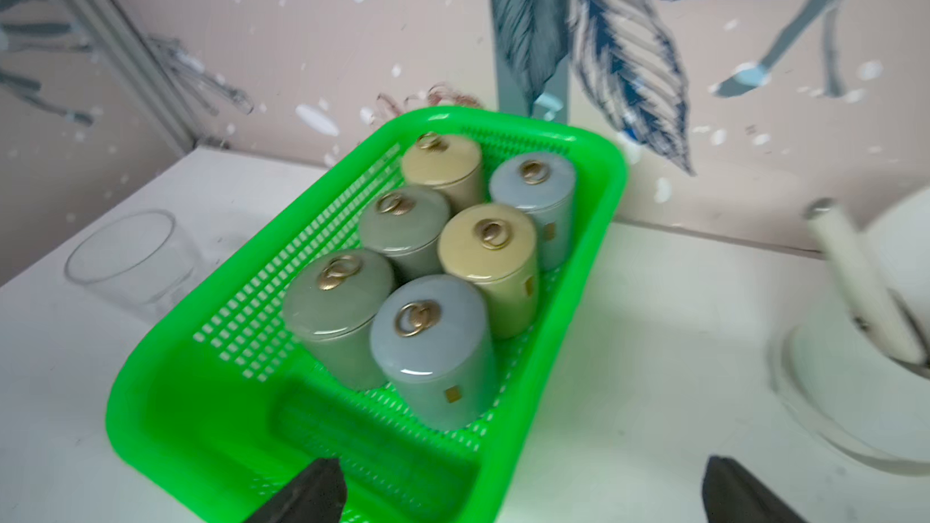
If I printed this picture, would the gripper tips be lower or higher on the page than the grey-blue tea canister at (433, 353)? The gripper tips are lower in the picture.
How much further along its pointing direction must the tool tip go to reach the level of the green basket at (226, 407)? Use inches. 5.8 in more.
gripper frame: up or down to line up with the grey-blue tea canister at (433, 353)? In the tool frame, the vertical direction toward the grey-blue tea canister at (433, 353) is down.
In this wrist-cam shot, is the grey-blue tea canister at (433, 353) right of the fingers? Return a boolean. False
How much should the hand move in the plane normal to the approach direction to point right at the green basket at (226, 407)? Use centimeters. The in-plane displacement from the gripper axis to the green basket at (226, 407) amounts to 22.5 cm left and 13.5 cm down.
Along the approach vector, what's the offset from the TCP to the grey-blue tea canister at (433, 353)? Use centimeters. About 12.8 cm.
